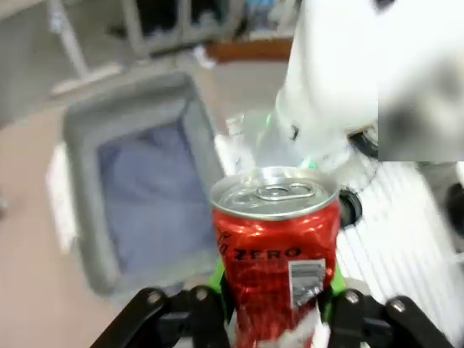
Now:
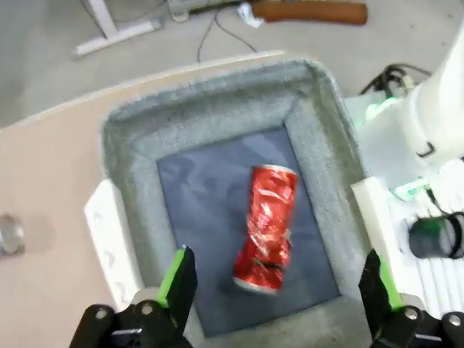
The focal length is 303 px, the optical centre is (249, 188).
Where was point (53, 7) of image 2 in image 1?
[35, 49]
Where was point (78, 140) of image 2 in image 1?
[38, 145]
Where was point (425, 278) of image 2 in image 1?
hidden
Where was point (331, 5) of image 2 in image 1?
[277, 44]
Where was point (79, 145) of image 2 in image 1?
[39, 148]
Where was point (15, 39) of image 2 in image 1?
[1, 77]
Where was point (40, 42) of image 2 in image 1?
[23, 80]
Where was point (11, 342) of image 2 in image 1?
out of view
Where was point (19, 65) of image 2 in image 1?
[4, 101]
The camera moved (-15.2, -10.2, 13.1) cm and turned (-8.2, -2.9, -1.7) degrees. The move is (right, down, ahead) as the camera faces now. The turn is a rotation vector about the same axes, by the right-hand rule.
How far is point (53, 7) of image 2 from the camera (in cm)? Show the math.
Same point in image 1: (35, 49)
Lens distortion: too large to triangulate
Depth by eye ≈ 135.4 cm
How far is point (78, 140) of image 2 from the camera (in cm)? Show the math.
Same point in image 1: (38, 145)
Lens distortion: too large to triangulate
Depth by eye ≈ 35.9 cm
